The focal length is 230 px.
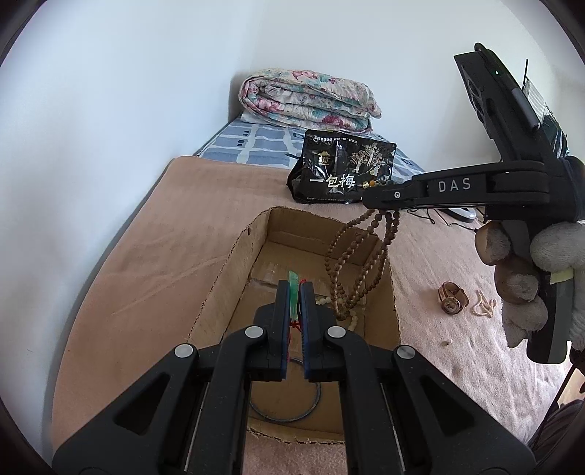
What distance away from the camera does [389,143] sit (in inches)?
17.52

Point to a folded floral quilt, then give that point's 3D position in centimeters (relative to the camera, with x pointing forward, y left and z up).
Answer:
[311,99], at (98.5, -9.0, 65.2)

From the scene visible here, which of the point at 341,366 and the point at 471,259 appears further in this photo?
the point at 471,259

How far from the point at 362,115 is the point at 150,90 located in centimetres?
102.3

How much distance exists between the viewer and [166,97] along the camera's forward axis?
366 mm

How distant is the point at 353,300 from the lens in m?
0.265

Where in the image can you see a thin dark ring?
(289, 413)

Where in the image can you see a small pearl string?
[483, 307]

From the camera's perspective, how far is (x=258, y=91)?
0.946 meters

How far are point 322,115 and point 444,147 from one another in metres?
1.335

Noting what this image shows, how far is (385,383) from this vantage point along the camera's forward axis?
63 mm

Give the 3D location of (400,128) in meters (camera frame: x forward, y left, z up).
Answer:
(1.520, -0.854, 0.808)

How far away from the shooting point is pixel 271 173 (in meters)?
0.527

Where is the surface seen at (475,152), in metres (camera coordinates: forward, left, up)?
(1.584, -1.803, 0.773)

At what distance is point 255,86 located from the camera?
89.8 cm

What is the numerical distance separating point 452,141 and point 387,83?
0.839m

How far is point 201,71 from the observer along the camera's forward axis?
0.501 metres

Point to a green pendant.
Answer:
(293, 296)

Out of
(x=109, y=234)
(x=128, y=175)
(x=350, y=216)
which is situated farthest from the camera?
(x=350, y=216)

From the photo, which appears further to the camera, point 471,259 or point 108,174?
point 471,259

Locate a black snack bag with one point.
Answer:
(344, 172)

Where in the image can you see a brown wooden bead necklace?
(360, 270)

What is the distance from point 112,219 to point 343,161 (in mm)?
443
